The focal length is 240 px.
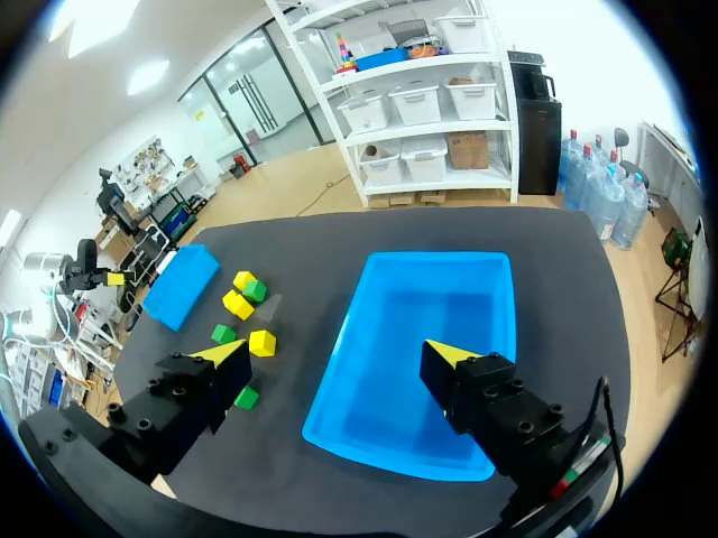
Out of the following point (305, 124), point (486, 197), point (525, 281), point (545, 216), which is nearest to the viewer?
point (525, 281)

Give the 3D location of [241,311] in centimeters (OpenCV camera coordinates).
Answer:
(-18.8, 9.0, 39.8)

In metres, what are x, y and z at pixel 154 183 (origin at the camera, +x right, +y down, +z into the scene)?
(-3.446, -1.426, 3.082)

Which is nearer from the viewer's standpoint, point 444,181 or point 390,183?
point 444,181

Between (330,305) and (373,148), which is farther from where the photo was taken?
(373,148)

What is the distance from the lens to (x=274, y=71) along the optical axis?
255.2 centimetres

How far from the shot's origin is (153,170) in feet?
9.85

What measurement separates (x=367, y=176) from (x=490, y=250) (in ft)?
5.04

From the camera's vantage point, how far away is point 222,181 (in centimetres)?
443.5

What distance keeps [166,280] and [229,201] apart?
317.1 cm

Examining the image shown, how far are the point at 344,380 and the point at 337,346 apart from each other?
4.3 centimetres

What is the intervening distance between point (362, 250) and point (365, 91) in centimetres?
169.3

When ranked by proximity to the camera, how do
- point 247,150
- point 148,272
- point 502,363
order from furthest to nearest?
point 247,150 → point 148,272 → point 502,363

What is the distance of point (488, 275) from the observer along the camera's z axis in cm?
24.6

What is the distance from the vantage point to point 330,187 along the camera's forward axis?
86.56 inches

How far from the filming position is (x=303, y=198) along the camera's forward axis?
2252 millimetres

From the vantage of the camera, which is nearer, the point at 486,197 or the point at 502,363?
the point at 502,363

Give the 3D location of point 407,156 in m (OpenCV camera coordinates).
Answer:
(0.388, -0.654, 1.330)

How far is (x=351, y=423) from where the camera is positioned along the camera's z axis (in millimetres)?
227

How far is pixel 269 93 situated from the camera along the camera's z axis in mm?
2877

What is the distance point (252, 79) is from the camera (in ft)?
8.82

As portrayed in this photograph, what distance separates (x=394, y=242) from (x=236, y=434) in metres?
0.41

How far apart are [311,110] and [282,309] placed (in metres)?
3.52
